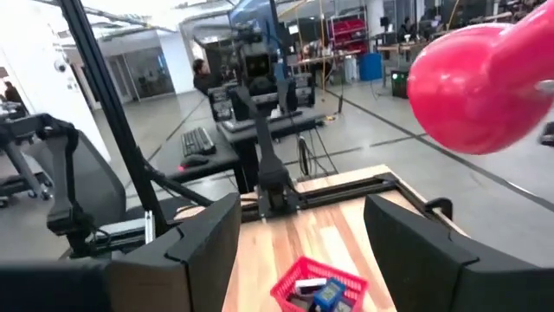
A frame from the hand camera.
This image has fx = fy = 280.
The camera is separated from the point at (35, 29) by 11.5 ft.
The distance from the camera to the red tray at (298, 273) is 1.9 ft.
The camera is separated from the point at (197, 171) by 3.8 ft.
From where the picture was taken, the point at (418, 35) is about 16.7 ft away.
The red tray at (298, 273) lies at a distance from the point at (523, 150) of about 10.1 ft.
The point at (434, 127) and the point at (218, 109) sit about 1.2 ft from each other.
In the real scene, the point at (35, 29) and the point at (385, 28) are separated by 18.7 ft, point to point.
The distance separating the point at (418, 35) and the point at (197, 171) is roughly 17.6 ft.
